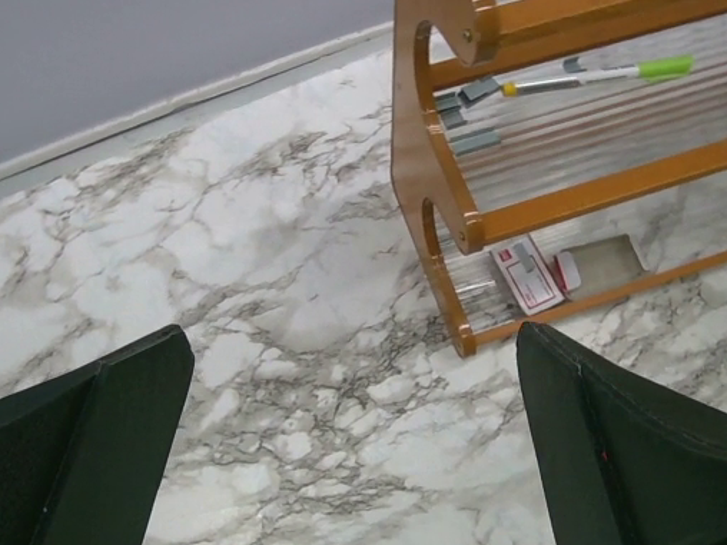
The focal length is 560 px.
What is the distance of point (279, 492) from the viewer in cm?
45.5

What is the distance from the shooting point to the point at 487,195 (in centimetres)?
52.4

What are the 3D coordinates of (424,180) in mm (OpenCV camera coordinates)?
(45, -67, 411)

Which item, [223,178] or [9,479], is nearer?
[9,479]

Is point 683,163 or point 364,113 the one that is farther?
point 364,113

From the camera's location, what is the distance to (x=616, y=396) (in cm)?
9.1

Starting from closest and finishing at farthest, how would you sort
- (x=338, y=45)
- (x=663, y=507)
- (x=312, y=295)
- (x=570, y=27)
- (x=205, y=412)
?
(x=663, y=507) < (x=570, y=27) < (x=205, y=412) < (x=312, y=295) < (x=338, y=45)

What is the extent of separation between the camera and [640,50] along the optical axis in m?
0.407

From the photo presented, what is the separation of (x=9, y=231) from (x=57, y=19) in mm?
207

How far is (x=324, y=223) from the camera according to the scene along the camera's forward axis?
540 millimetres

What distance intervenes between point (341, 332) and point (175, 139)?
27.2 cm

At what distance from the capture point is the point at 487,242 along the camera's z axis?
35.5 cm

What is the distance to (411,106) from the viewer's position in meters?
0.385

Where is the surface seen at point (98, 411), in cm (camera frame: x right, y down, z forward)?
(-4.7, 2.4, 10.0)

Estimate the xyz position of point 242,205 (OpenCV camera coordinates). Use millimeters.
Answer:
(-118, -66, 551)

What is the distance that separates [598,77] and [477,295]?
0.206 m

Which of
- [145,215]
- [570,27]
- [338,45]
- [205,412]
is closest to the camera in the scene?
[570,27]

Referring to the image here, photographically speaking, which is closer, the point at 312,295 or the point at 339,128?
the point at 312,295

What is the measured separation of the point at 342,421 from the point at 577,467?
0.381 metres

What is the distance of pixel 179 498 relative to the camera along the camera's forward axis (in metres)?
0.456

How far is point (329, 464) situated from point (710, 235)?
41.0cm

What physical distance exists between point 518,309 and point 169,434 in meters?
0.408

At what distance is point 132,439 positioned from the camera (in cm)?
11.4
